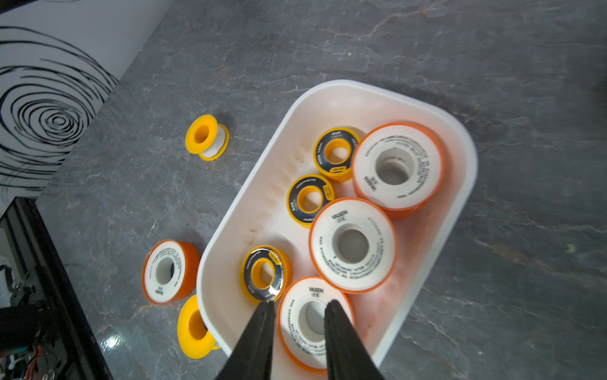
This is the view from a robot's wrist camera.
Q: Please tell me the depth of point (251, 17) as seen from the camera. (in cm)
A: 37.2 centimeters.
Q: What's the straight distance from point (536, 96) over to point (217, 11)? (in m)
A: 0.496 meters.
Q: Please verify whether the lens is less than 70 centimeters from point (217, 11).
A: Yes.
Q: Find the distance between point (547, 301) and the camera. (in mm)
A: 175 millimeters.
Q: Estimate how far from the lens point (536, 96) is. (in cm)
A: 21.2 centimeters.
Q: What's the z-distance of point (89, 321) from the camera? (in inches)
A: 12.3 inches.
